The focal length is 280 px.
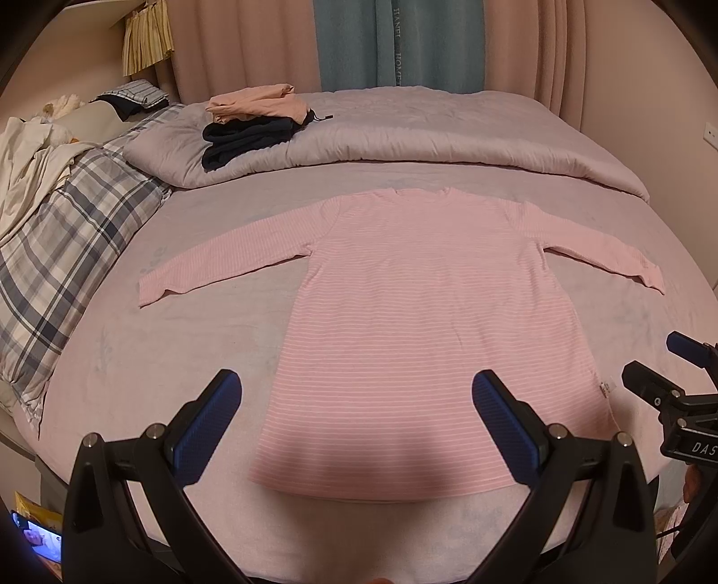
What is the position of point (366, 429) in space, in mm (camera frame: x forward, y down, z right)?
(181, 96, 8)

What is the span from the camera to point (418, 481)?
0.495ft

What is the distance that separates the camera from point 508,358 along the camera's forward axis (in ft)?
0.658

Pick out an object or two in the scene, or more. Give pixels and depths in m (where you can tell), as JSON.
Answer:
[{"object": "plaid pillow", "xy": [67, 234]}, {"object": "folded quilt", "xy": [404, 135], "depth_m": 0.476}, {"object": "bed", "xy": [180, 360], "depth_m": 0.283}]

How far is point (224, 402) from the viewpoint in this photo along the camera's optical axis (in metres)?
0.091

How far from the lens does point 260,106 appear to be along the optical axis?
482 mm

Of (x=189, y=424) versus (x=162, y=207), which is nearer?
(x=189, y=424)

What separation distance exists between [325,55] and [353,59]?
0.129 meters

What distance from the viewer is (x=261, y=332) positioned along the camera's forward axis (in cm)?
28.0

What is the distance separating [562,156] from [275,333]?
641 mm

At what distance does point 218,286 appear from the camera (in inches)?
13.07

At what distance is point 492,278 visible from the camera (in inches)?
10.38

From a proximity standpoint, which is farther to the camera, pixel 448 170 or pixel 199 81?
pixel 199 81

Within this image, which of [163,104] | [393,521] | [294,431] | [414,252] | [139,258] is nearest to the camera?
[393,521]

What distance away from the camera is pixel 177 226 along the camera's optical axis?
504mm

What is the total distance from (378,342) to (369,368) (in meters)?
0.025

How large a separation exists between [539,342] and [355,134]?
49.0 centimetres

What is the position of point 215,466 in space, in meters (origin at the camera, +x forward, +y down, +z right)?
(0.173, 0.141, -0.114)
